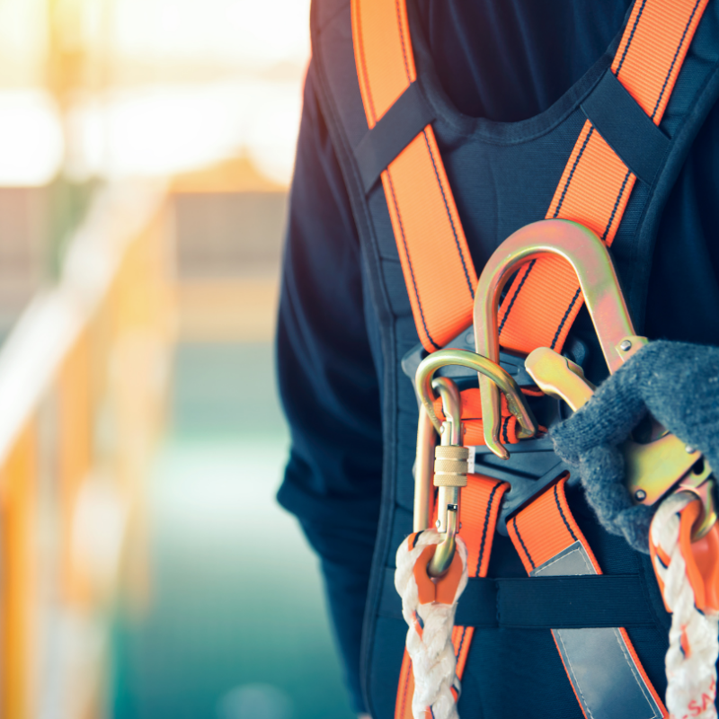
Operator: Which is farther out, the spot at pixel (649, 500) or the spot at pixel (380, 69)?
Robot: spot at pixel (380, 69)
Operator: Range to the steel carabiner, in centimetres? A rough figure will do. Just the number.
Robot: 58
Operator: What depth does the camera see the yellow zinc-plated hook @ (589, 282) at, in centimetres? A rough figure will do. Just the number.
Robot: 56
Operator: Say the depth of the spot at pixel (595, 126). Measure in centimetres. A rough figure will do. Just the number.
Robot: 57
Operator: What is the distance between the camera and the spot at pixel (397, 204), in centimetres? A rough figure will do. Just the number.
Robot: 62
